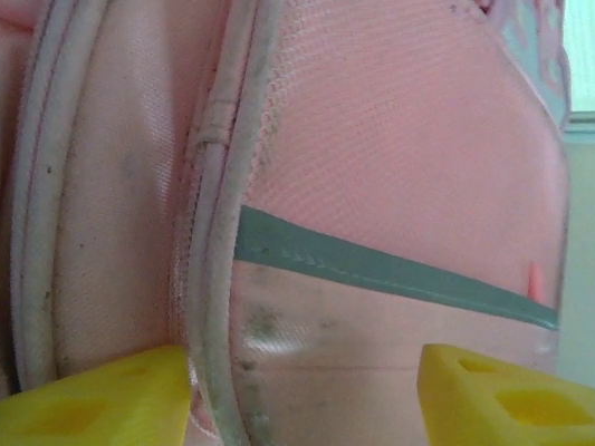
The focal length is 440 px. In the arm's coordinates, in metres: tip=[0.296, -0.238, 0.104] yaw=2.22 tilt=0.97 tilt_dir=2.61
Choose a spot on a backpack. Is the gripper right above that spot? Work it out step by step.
Backpack: pixel (408, 161)
Going straight down, the gripper lands at: (304, 365)
Offset right in the picture ≈ 0.050 m
Offset up in the picture ≈ 0.041 m
Picture right, in the arm's axes = (cos(yaw), sin(yaw)) = (cos(2.22), sin(2.22)) = (-0.605, 0.797)
Picture up, in the arm's axes = (-sin(yaw), cos(yaw)) = (-0.797, -0.605)
Move = offset right × picture right + offset up × picture up = 0.050 × (-0.605, 0.797) + 0.041 × (-0.797, -0.605) = (-0.063, 0.015) m
Target = tip + move = (0.296, -0.238) + (-0.063, 0.015) = (0.233, -0.223) m
Distance to move = √((-0.063)² + 0.015²) = 0.065 m
Lined up (within 0.02 m)? 0.065 ≥ 0.02, so no
